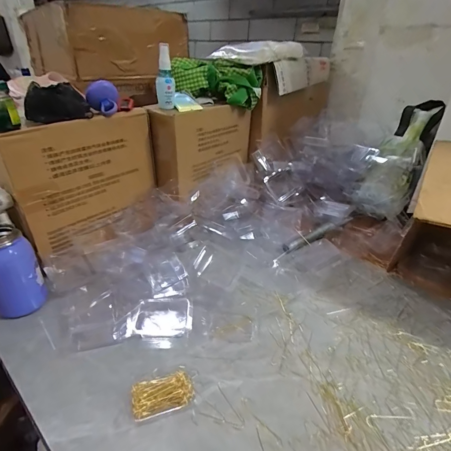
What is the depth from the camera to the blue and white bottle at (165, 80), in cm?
60.6
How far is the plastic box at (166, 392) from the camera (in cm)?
36.5
